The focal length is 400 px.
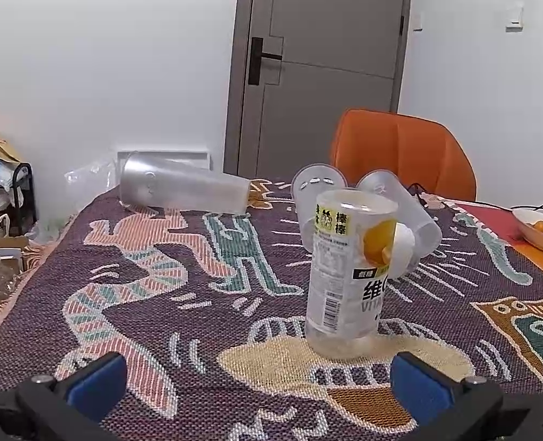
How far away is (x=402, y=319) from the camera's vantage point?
1.222 feet

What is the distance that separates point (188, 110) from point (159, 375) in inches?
68.54

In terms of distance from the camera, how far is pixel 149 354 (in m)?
0.28

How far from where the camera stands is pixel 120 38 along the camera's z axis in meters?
1.66

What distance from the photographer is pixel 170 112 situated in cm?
183.8

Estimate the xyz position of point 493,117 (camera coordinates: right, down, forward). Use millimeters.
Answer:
(825, -400, 1306)

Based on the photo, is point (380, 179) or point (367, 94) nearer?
point (380, 179)

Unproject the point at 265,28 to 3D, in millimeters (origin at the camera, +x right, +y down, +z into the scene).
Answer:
(-22, -920, 1762)

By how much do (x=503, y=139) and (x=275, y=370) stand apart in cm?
134.3

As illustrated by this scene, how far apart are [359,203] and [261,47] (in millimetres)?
1726

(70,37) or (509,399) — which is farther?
(70,37)

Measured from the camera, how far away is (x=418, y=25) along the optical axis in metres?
1.77

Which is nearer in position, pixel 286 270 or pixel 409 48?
pixel 286 270

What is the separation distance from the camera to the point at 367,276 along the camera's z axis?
0.914 ft

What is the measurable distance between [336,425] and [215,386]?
8.9 centimetres

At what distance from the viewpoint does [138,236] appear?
1.565 feet

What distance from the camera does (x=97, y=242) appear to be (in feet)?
1.49

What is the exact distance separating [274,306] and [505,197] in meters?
1.22

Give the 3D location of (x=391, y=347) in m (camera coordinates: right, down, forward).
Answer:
(0.106, 0.110, 0.330)

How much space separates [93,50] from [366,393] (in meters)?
1.90

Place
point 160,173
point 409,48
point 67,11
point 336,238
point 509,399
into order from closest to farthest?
point 509,399 < point 336,238 < point 160,173 < point 67,11 < point 409,48

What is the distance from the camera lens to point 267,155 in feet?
6.53

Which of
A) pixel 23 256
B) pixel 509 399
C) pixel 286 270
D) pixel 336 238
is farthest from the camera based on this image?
pixel 23 256
